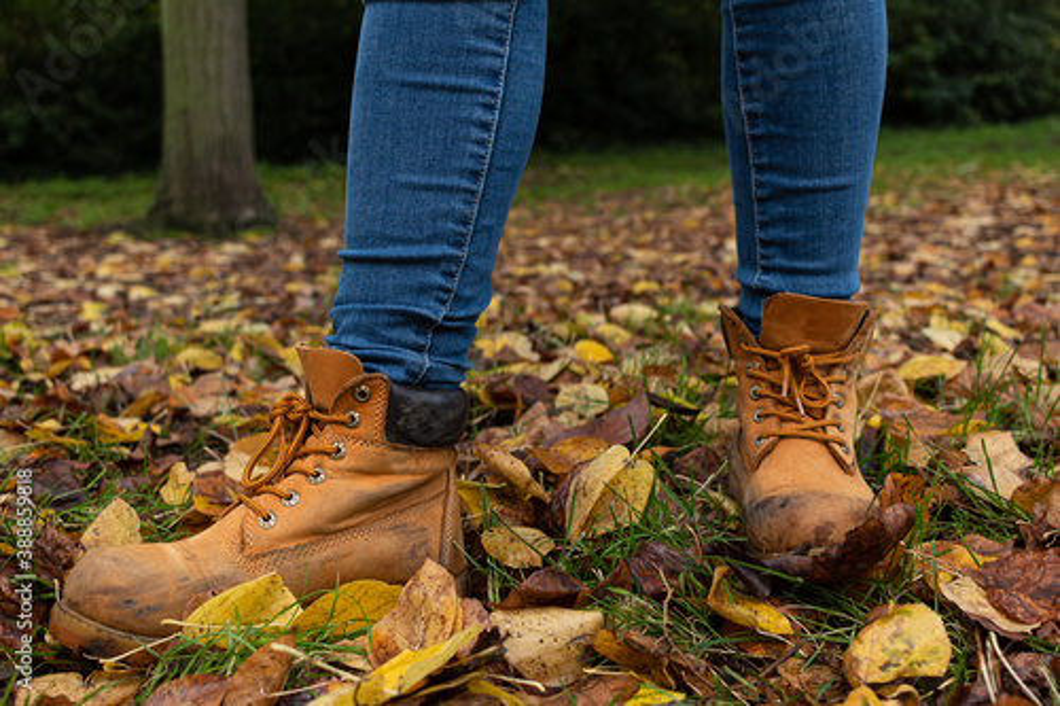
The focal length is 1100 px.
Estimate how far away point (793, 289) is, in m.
0.875
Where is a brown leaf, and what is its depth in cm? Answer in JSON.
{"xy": [853, 550], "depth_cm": 71.6}
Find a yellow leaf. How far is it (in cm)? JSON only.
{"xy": [244, 607], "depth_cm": 71.5}
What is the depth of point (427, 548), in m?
0.795
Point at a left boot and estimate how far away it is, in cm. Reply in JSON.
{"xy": [798, 422], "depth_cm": 85.2}
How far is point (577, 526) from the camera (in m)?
0.806
